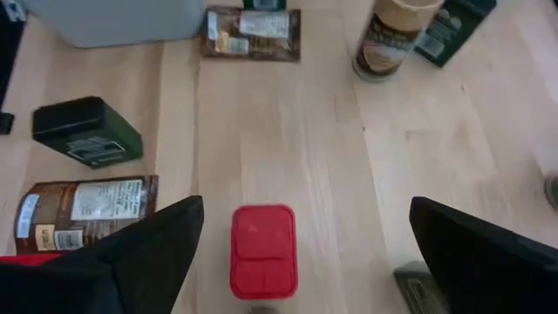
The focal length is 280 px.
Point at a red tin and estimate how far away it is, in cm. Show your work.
Pixel: (262, 251)
Edge pixels: (230, 252), (296, 252)
Size in pixels = 296 - 230 = 66 px
Real size ≈ 4.7 cm
Distance from the camera = focal length * real size / size in pixels = 280 * 4.7 / 66 = 19.9 cm
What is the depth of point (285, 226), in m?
0.205
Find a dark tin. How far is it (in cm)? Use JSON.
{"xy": [88, 131], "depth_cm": 24.1}
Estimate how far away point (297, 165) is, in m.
0.307
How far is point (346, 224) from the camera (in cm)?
28.6
